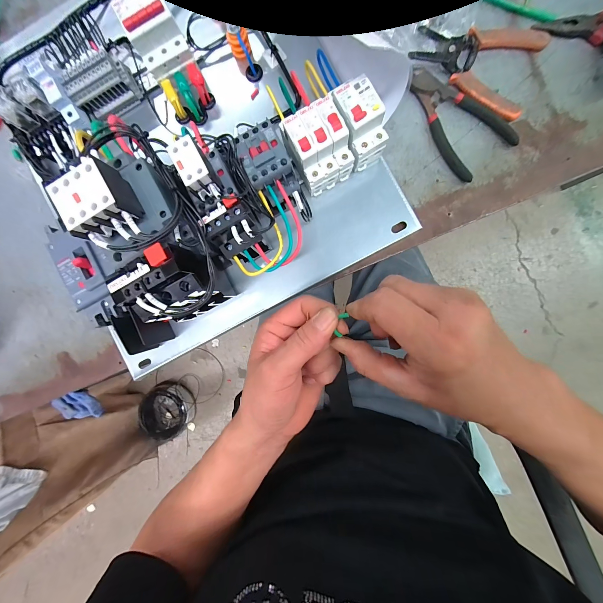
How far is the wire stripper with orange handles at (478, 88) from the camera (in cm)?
32.6
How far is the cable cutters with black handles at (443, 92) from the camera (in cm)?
33.2
